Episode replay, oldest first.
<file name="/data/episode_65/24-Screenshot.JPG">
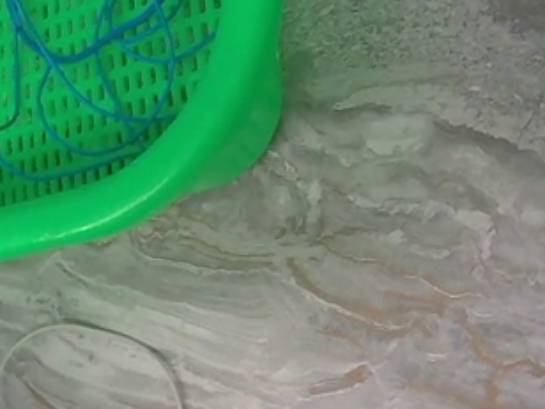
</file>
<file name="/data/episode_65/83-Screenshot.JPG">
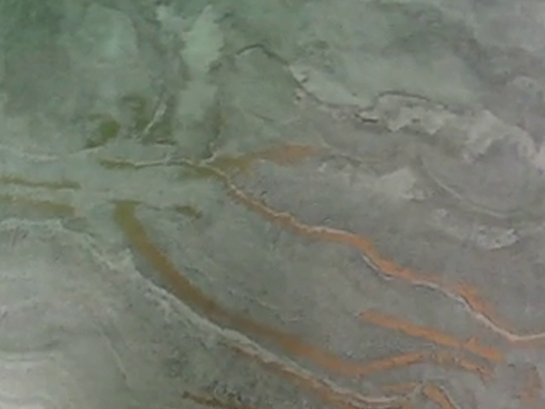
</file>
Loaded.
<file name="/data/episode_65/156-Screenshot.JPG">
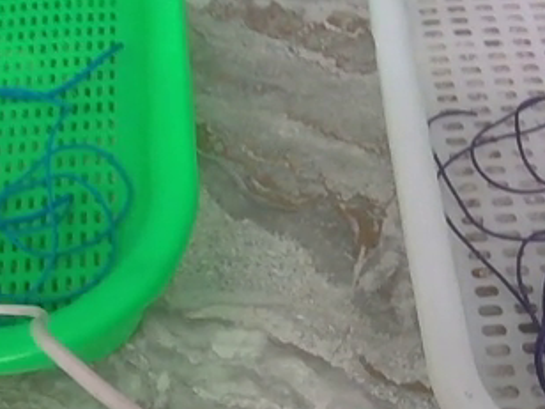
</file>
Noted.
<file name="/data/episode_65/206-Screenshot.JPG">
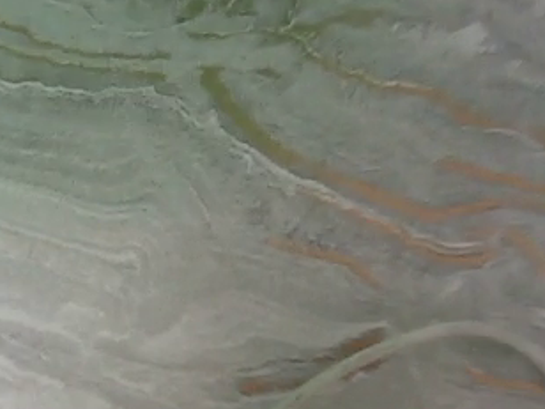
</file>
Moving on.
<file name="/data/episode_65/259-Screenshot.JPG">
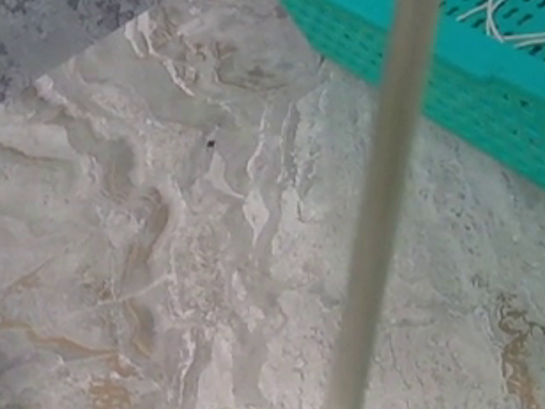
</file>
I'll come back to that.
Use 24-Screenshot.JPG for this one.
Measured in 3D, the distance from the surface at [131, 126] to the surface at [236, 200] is 5.9 centimeters.
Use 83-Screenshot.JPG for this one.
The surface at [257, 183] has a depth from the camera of 10.3 centimeters.
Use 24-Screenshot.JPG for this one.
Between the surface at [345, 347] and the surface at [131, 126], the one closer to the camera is the surface at [345, 347].
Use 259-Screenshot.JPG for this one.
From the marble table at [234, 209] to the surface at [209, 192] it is 2.0 centimeters.
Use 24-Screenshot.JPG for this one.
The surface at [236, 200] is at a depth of 27.6 centimeters.
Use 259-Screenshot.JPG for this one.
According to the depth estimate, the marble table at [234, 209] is 34.9 centimeters from the camera.
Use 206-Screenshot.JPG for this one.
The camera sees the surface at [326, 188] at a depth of 10.7 centimeters.
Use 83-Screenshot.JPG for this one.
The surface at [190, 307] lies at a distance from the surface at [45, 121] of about 3.4 centimeters.
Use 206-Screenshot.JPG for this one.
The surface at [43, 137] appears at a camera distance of 11.3 centimeters.
